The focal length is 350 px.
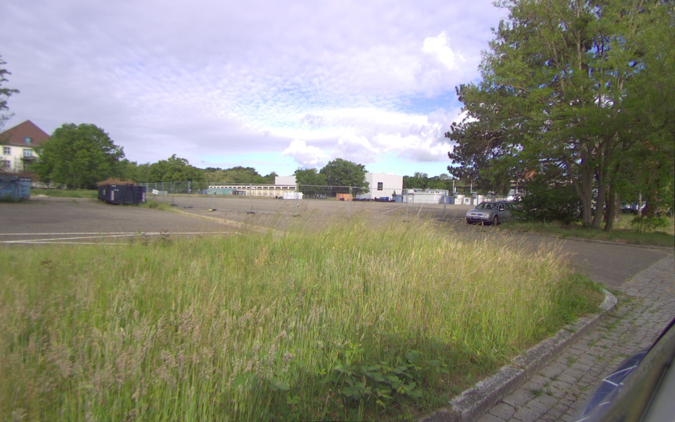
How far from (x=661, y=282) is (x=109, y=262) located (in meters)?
9.93

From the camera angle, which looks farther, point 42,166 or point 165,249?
point 42,166

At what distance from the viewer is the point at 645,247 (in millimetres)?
12803

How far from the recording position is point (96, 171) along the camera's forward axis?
244 ft

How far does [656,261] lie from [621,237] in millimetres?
5574

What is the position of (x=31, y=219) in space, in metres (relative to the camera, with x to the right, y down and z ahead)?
(-10.46, 0.43, 12.10)

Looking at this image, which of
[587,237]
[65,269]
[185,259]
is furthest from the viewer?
[587,237]

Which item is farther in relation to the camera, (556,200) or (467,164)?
(467,164)

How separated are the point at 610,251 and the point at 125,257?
13.0 m

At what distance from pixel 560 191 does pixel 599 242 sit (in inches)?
302

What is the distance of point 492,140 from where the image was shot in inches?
1001

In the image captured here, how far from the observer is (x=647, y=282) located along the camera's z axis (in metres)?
7.06

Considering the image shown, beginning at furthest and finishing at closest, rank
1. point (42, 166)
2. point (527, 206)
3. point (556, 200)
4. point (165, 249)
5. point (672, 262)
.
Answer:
point (42, 166), point (527, 206), point (556, 200), point (672, 262), point (165, 249)

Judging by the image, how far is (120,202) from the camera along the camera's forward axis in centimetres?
2698

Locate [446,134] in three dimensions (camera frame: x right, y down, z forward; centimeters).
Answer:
(866, -533, 2662)

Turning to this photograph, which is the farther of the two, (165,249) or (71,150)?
(71,150)

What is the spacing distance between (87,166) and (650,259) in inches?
3215

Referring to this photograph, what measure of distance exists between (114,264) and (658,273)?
10.9 metres

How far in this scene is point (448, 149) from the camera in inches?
1117

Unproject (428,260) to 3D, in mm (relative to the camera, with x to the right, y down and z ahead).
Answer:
(1712, 919, 6267)

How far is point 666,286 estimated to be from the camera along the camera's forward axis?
6823 mm

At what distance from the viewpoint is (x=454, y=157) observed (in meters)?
28.5

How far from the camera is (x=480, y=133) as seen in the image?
996 inches
